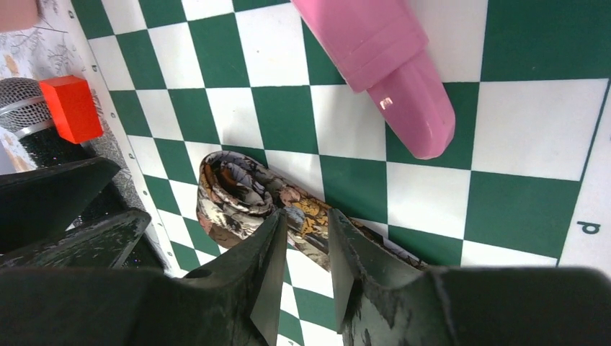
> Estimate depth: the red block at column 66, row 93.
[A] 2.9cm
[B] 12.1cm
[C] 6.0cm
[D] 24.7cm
[D] 24.7cm
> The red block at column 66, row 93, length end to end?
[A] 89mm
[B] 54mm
[B] 54mm
